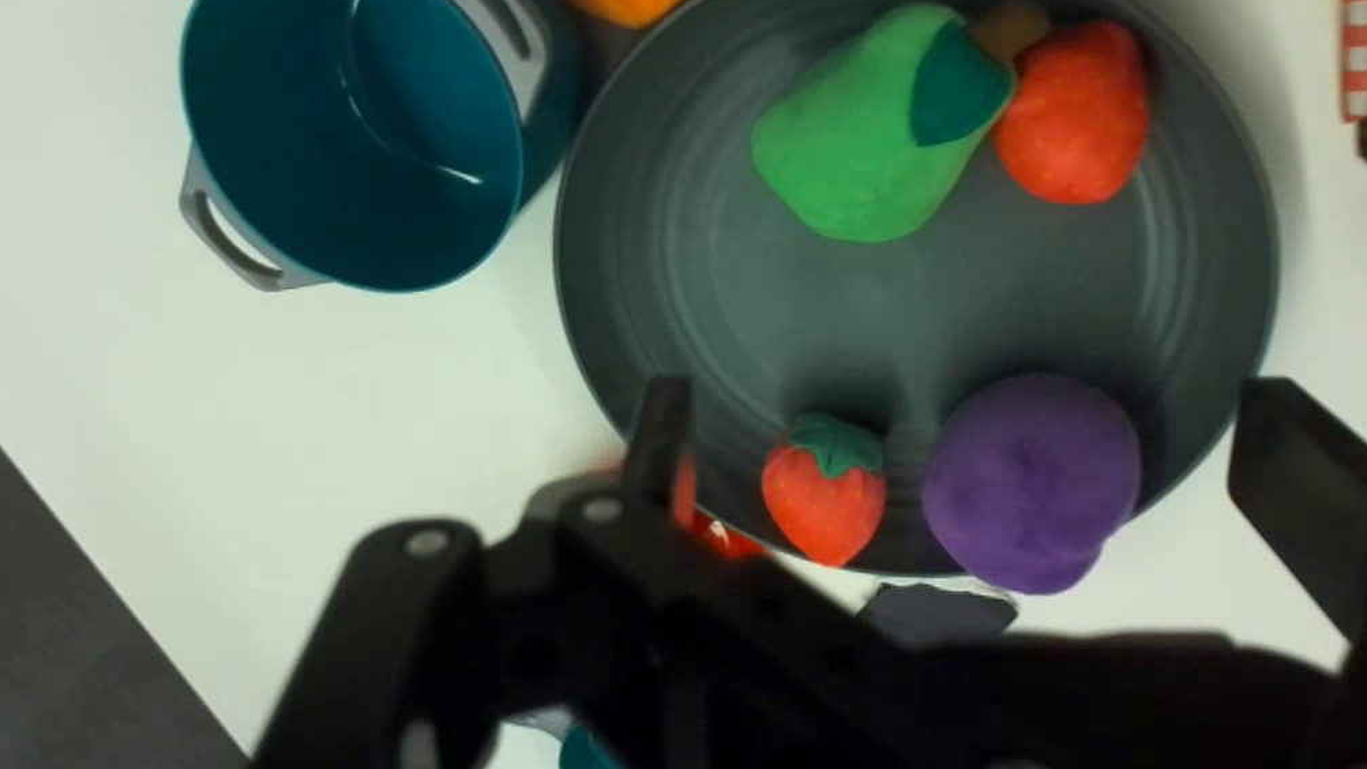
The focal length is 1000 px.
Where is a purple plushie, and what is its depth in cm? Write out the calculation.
Position in the image: (1033, 481)
Edges: (960, 566), (1100, 392)
Size in the image = sqrt((1100 - 960)^2 + (566 - 392)^2) = 223 px
Actual size: about 8.2 cm
Depth = focal length * actual size / size in the image = 1000 * 8.2 / 223 = 36.8 cm
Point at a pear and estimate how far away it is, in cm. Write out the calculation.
Position in the image: (872, 143)
Edges: (797, 216), (973, 39)
Size in the image = sqrt((973 - 797)^2 + (216 - 39)^2) = 250 px
Actual size: about 7.4 cm
Depth = focal length * actual size / size in the image = 1000 * 7.4 / 250 = 29.6 cm
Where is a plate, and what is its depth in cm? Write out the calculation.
Position in the image: (898, 300)
Edges: (578, 363), (1249, 136)
Size in the image = sqrt((1249 - 578)^2 + (363 - 136)^2) = 708 px
Actual size: about 25.1 cm
Depth = focal length * actual size / size in the image = 1000 * 25.1 / 708 = 35.5 cm
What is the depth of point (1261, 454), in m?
0.149
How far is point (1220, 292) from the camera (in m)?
0.345
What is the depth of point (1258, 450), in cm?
15.0
